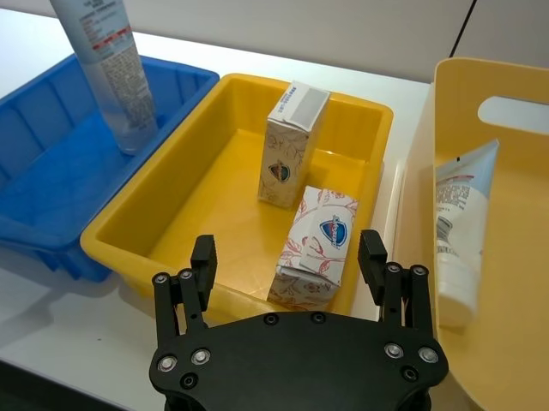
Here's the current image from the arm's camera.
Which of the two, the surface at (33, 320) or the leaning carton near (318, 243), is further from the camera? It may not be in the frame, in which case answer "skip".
Farther: the surface at (33, 320)
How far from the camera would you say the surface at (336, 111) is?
Approximately 34.1 centimeters.
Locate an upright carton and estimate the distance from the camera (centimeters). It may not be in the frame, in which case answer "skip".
(289, 145), 26.6 centimeters
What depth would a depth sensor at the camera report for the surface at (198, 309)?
Depth: 13.9 centimeters.
